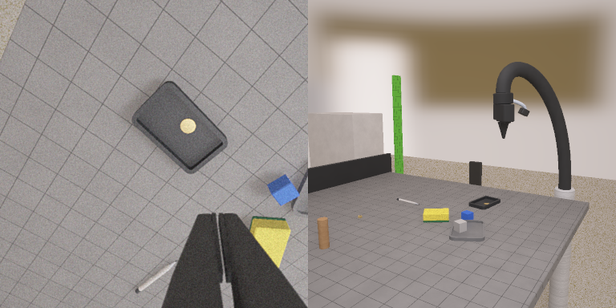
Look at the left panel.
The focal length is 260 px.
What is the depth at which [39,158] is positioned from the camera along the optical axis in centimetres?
43.5

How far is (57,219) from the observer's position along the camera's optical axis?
0.489 metres

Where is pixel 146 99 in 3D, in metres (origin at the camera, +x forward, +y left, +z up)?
(0.368, 0.009, 0.075)

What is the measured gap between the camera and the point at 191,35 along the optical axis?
12.72 inches

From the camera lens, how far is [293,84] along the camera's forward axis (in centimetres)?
32.9

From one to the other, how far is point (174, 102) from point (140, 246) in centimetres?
28.2

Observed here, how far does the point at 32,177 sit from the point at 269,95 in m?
0.387

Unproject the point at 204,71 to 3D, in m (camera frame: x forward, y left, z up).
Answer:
(0.339, -0.066, 0.108)

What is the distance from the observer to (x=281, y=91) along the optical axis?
1.100 ft

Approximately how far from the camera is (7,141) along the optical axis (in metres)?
0.429

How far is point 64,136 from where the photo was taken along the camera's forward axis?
1.350 feet

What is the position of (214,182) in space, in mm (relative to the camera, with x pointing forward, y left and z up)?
(412, -97, -45)

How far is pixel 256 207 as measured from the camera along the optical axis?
422 mm

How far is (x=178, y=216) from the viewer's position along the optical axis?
1.482 ft

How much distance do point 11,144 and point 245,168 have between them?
0.360m
